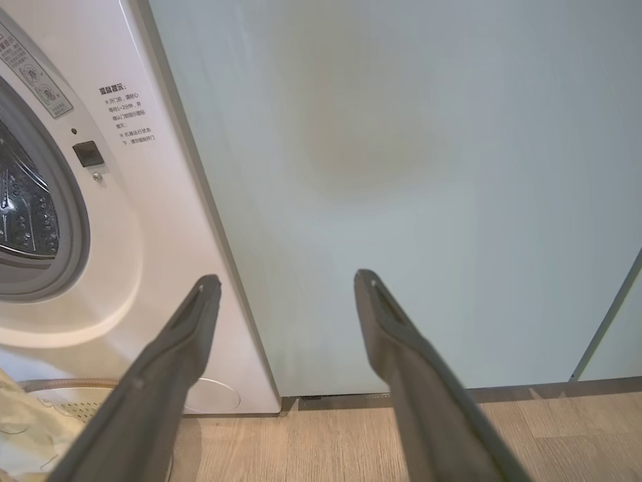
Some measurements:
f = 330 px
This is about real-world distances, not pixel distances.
need distance point (262, 350) to point (141, 138)
Tell me briefly.
roughly 301 millimetres
What's the z-distance of point (210, 92) from the camera? Tell me briefly.
Roughly 238 millimetres from the viewpoint.
Give me the depth of point (465, 18). Tell me briefly.
Maybe 223 millimetres.
Which one is more distant from the lens: point (262, 350) or point (317, 207)? Answer in a sentence.
Point (262, 350) sits farther back.
